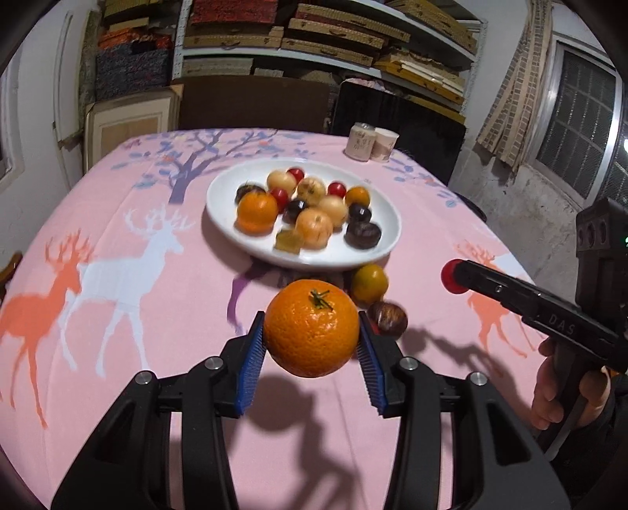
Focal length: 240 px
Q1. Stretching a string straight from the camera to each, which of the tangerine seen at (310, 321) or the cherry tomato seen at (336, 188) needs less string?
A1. the tangerine

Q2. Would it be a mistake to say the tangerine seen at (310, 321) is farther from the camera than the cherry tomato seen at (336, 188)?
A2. yes

